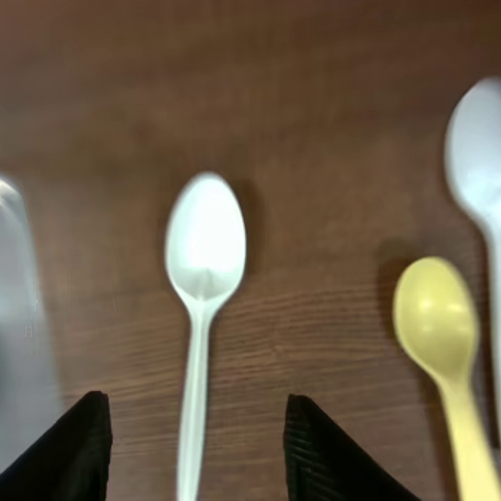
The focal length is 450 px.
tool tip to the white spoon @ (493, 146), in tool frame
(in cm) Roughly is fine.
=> 13 cm right; 3 cm up; 13 cm forward
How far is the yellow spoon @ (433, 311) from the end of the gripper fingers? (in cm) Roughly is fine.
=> about 15 cm
